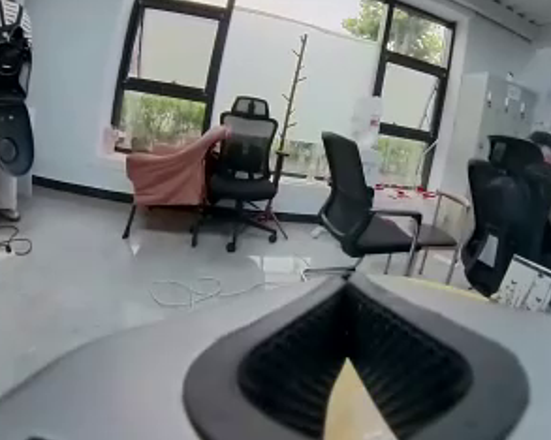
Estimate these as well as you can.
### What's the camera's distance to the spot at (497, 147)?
Estimated at 1.05 m.

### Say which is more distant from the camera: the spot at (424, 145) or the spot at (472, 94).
The spot at (424, 145) is the farther one.

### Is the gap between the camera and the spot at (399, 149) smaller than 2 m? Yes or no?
no

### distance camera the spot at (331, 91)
Depth: 2.71 m.

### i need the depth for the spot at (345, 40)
Close to 2.52 m.

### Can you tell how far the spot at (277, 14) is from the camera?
2.39 m from the camera.

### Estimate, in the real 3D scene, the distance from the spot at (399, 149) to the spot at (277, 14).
Looks like 2.11 m.

